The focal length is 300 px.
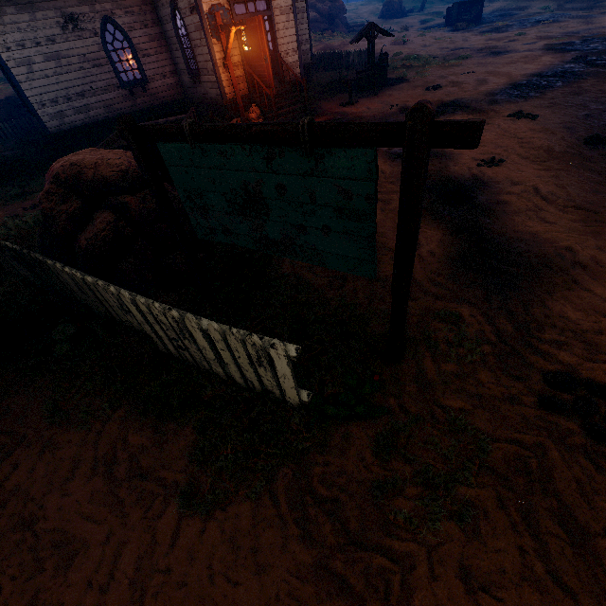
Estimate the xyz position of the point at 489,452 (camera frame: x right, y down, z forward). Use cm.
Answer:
(151, 121, 246)

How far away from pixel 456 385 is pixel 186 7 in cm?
1467

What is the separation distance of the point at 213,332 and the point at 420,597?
239 centimetres

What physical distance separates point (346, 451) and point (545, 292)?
10.3 feet

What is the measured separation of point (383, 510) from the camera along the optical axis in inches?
92.5

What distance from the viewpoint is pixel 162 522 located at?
2.49m

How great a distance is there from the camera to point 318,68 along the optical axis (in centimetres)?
2031

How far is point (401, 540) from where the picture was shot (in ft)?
7.19

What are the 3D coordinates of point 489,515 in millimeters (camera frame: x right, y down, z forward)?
(1366, 1561, 2225)

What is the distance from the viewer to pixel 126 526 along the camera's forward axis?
253cm

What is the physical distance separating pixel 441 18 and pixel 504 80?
1517 inches

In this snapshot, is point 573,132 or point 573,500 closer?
point 573,500

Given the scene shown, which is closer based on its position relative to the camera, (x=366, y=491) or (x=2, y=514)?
(x=366, y=491)

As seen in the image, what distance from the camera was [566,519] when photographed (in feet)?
7.07

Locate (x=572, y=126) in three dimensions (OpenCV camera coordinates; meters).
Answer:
(6.60, -4.32, 7.42)

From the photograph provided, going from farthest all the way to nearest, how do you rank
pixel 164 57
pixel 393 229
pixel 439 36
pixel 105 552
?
pixel 439 36 → pixel 164 57 → pixel 393 229 → pixel 105 552

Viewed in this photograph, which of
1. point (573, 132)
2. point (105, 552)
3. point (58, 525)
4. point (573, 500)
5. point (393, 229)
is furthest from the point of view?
point (573, 132)

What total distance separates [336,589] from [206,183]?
11.7ft

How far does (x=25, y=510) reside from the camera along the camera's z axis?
2.74m

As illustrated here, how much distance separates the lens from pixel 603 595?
1.88m

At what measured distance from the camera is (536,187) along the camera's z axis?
5.52 metres

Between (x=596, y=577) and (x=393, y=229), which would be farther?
(x=393, y=229)

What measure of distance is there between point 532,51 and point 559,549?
21743 millimetres
